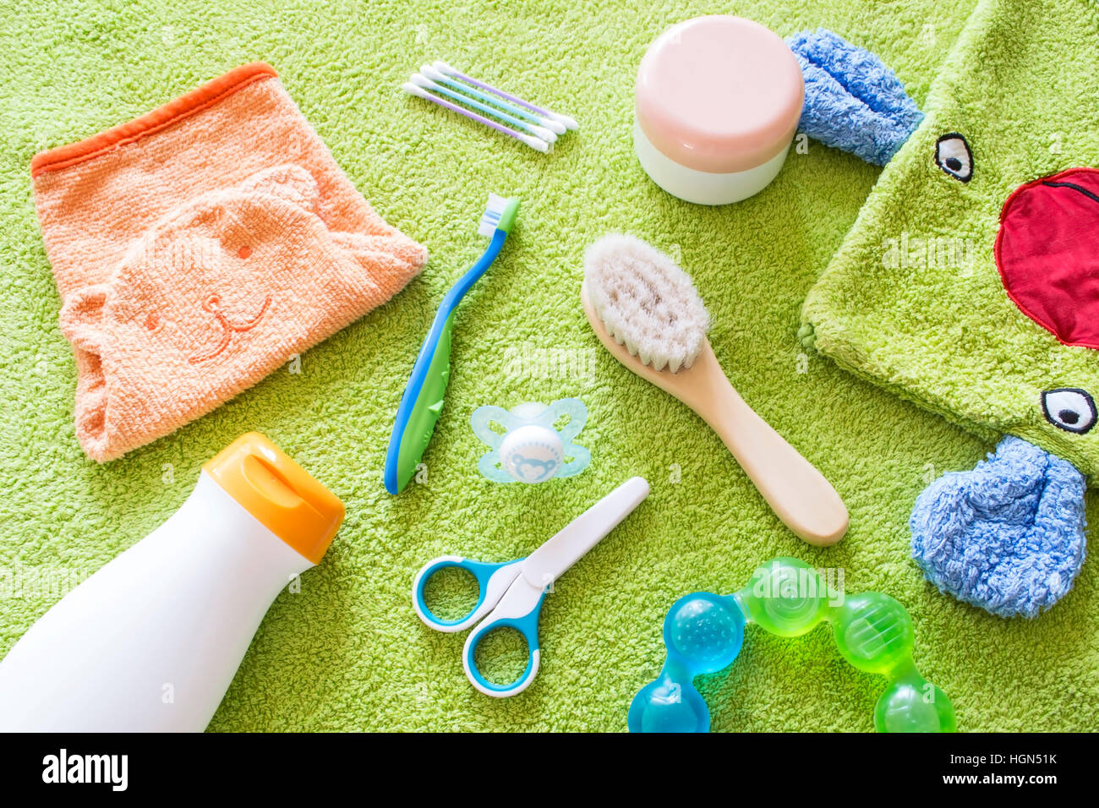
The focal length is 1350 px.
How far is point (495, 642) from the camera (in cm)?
53.7
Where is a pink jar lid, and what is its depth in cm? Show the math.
Position in the image: (718, 94)
Edges: (637, 90), (802, 98)
Apparent size = sqrt((802 - 637)^2 + (98 - 90)^2) = 165 px
Physical size: about 6.8 cm
Distance = focal length * physical size / apparent size = 1350 * 6.8 / 165 = 55.6 cm
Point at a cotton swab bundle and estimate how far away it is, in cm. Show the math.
Position in the image: (489, 103)
Edges: (412, 75), (575, 128)
Apparent size = sqrt((575 - 412)^2 + (128 - 75)^2) = 171 px
Physical size: about 7.6 cm
Distance = focal length * physical size / apparent size = 1350 * 7.6 / 171 = 60.0 cm
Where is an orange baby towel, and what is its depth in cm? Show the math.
Position in the image: (202, 254)
Edges: (77, 369), (325, 149)
Apparent size = sqrt((325 - 77)^2 + (369 - 149)^2) = 332 px
Physical size: about 14.0 cm
Distance = focal length * physical size / apparent size = 1350 * 14.0 / 332 = 56.9 cm
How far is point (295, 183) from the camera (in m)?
0.578
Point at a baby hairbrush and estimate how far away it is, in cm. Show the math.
Position in the image: (695, 376)
Edges: (592, 247), (835, 541)
Apparent size = sqrt((835 - 592)^2 + (541 - 247)^2) = 381 px
Physical size: about 15.6 cm
Distance = focal length * physical size / apparent size = 1350 * 15.6 / 381 = 55.3 cm
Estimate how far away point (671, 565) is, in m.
0.547
